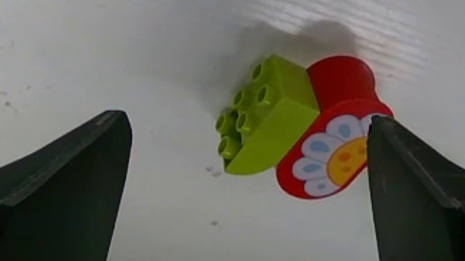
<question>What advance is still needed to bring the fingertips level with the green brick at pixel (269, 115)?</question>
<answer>4.8 cm</answer>
